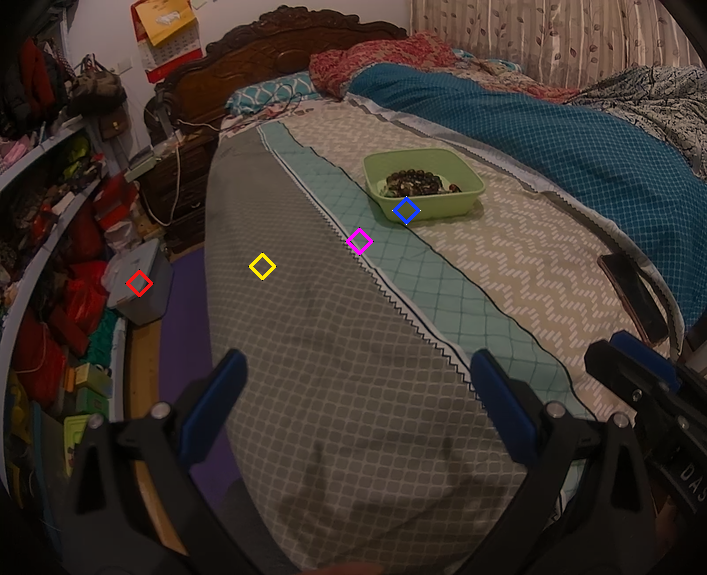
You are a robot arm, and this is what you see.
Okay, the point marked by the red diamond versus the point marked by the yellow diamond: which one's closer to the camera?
The point marked by the yellow diamond
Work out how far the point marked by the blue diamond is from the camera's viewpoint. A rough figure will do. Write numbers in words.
Thirty-six centimetres
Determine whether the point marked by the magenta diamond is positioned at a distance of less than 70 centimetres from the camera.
Yes
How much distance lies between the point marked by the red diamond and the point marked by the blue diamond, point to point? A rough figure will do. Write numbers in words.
One hundred ten centimetres
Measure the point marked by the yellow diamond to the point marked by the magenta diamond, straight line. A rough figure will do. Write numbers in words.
Thirteen centimetres
